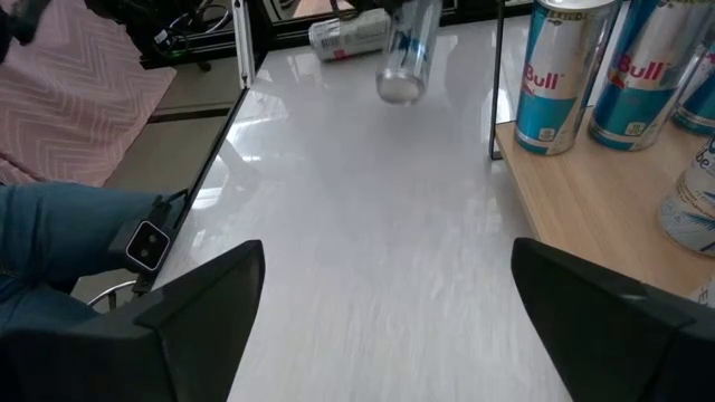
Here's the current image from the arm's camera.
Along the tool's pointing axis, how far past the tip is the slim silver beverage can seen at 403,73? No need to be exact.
Around 33 centimetres forward.
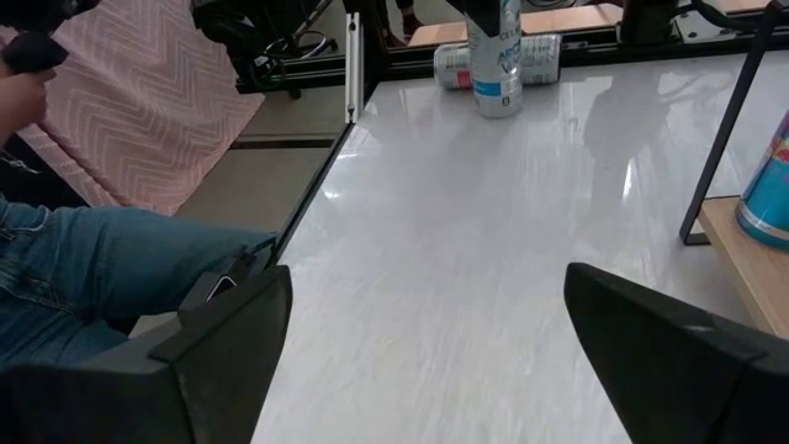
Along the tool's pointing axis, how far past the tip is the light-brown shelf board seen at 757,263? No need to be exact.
Around 13 centimetres forward.
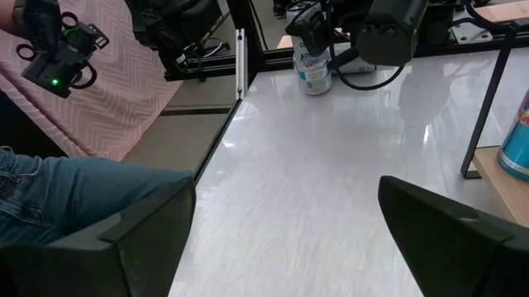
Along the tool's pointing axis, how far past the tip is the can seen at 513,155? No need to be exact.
Around 13 centimetres forward.
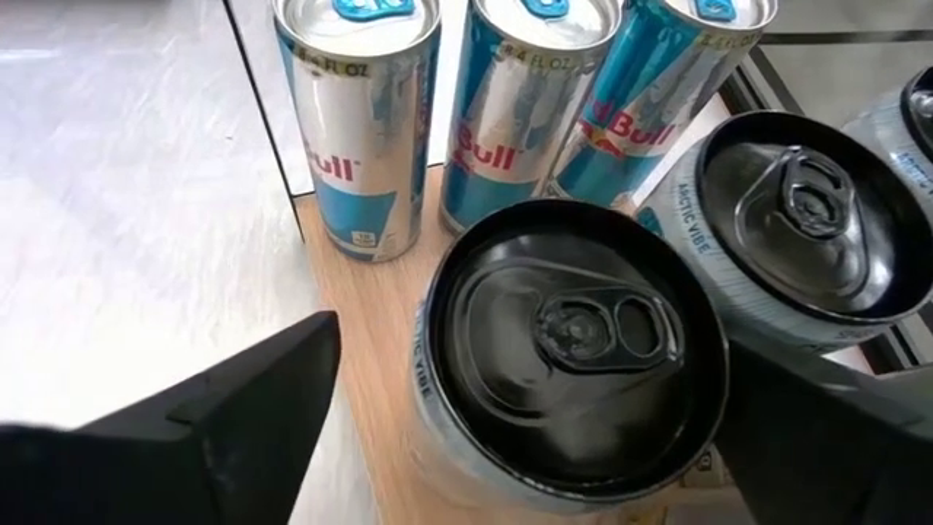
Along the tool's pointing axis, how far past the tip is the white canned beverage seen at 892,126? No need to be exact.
Around 3 centimetres forward.
